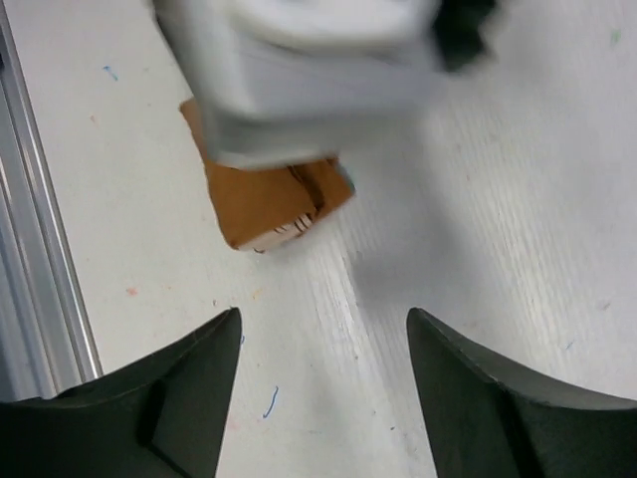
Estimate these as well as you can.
1. Quick one: depth of the spot at (384, 318) in mm? A rough figure will do.
225 millimeters
2. What's the as-the-crow-flies distance from the spot at (384, 318) to the spot at (481, 405) in mm? A rough figure will do.
146 millimeters
3. Determine whether the spot at (481, 405) or the spot at (58, 211) is closer to the camera.
the spot at (481, 405)
4. Along the viewing direction, how far away is the spot at (136, 228) in mm? A rough figure will do.
280 millimeters
5. From where this photo was taken, how far away is the spot at (254, 349) in mm? A rough figure will do.
254 millimeters
6. Please compare the spot at (435, 354) and the spot at (270, 463) and say which is nearer to the camera.
the spot at (435, 354)
7. Estimate the distance that separates the spot at (254, 349) and the spot at (136, 228). In mm, please. A rough figure will do.
122 millimeters
